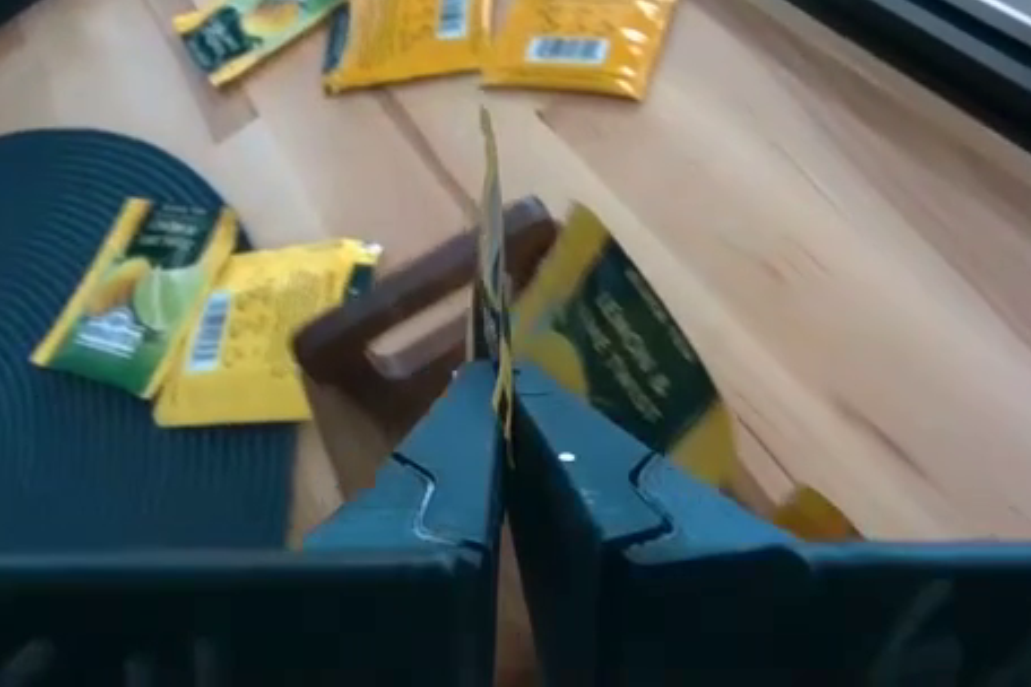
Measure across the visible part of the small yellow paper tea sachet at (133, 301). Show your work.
True size ≈ 7.6 cm
Edges: (91, 379), (185, 206)
Apparent size = sqrt((185 - 91)^2 + (379 - 206)^2) = 197 px
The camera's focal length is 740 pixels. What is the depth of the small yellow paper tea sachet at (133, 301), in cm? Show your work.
Depth = focal length * true size / apparent size = 740 * 7.6 / 197 = 28.5 cm
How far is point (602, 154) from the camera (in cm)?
25.4
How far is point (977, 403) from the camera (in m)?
0.181
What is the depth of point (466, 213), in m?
0.258
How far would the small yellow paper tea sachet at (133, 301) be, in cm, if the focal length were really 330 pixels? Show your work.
Depth = focal length * true size / apparent size = 330 * 7.6 / 197 = 12.7 cm
